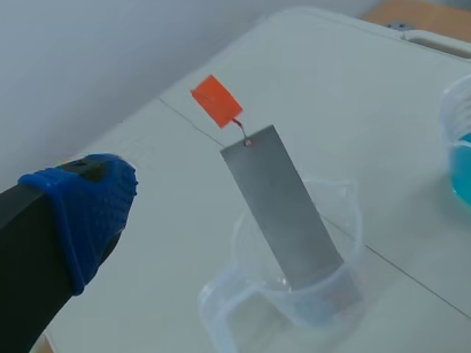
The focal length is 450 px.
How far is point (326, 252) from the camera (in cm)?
34.4
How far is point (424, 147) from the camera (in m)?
0.45
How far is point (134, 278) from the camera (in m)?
0.44
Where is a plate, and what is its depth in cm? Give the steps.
Position in the image: (283, 215)
Opposite edges: (256, 222), (308, 195)
Size in pixels = sqrt((308 - 256)**2 + (222 - 195)**2) = 59 px
True size ~ 4.4 cm
Distance from the camera = focal length * true size / size in pixels = 450 * 4.4 / 59 = 33.6 cm
